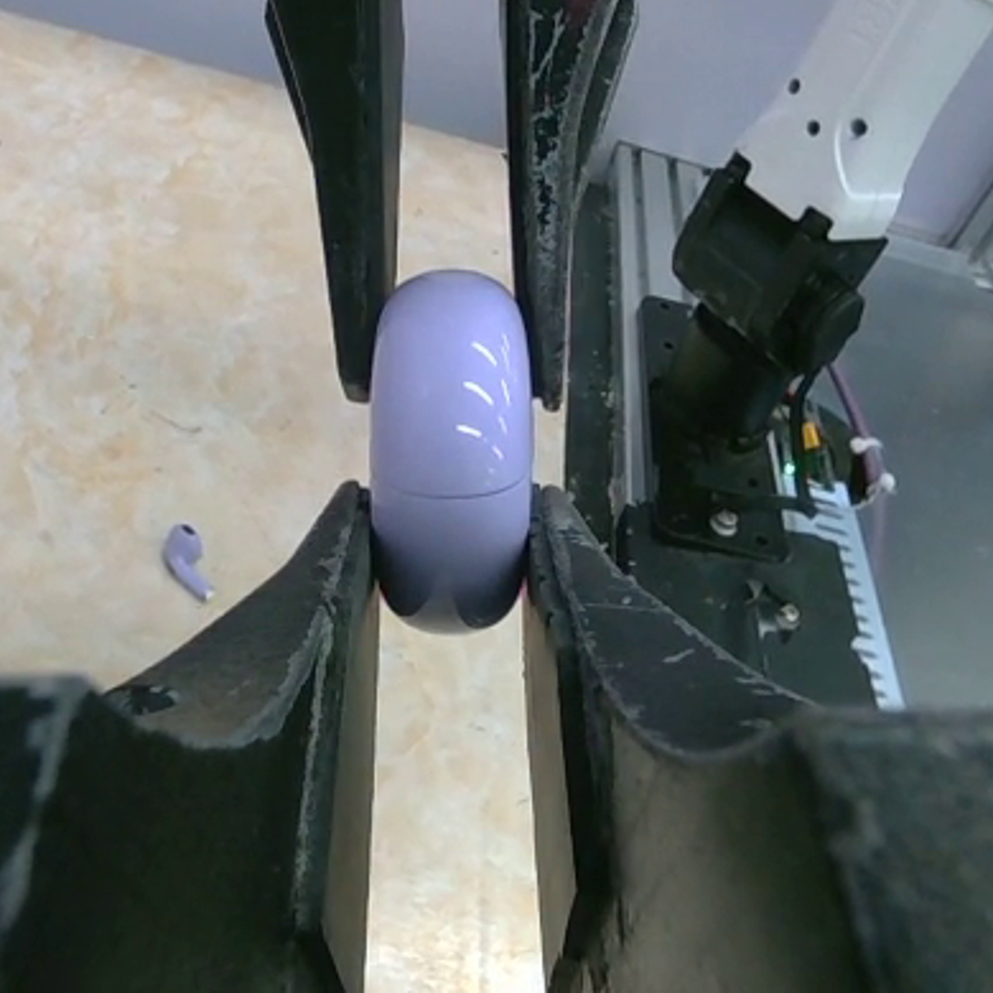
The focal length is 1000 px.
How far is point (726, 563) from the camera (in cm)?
47.8
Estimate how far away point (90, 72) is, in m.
0.679
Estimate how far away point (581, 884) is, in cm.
7.8
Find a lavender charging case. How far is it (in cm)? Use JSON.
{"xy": [454, 408], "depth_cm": 12.0}
